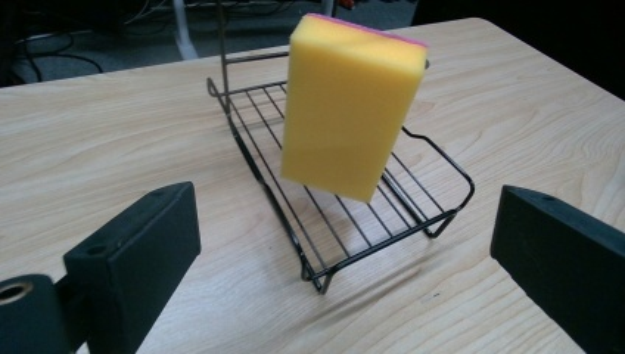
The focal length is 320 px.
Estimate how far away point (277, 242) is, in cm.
24.3
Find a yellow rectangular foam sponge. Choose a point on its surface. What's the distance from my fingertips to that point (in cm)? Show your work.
Where the fingertips would meet: pixel (339, 198), depth ≈ 11.4 cm
Yellow rectangular foam sponge: pixel (357, 65), depth ≈ 16.0 cm
Ahead = object depth − fingertip depth = 16.0 − 11.4 = 4.6 cm
Right of the fingertips ≈ 1.3 cm
Down from the fingertips ≈ -6.3 cm
Straight-line distance = √(ahead² + right² + down²) = √(4.6² + 1.3² + (-6.3)²) = 7.9 cm
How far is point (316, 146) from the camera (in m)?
0.20
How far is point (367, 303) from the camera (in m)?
0.22
